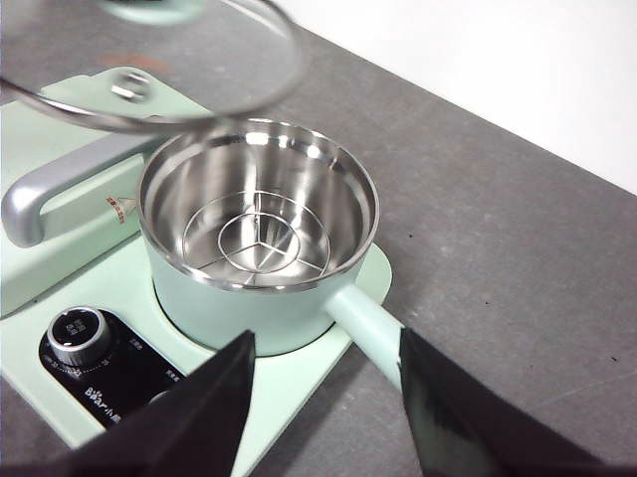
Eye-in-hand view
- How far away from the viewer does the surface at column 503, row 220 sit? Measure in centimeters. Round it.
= 54
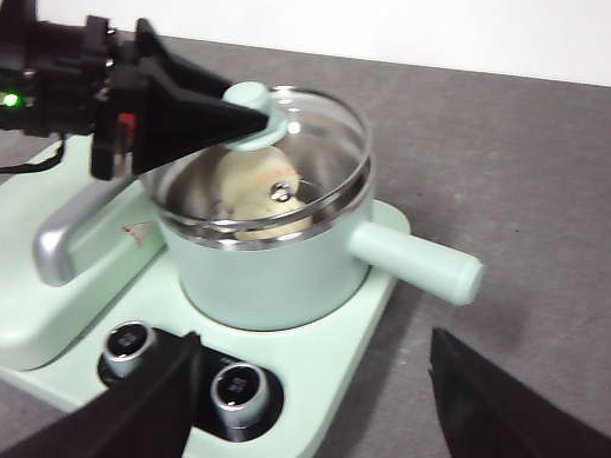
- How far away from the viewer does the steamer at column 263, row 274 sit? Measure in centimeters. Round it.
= 33
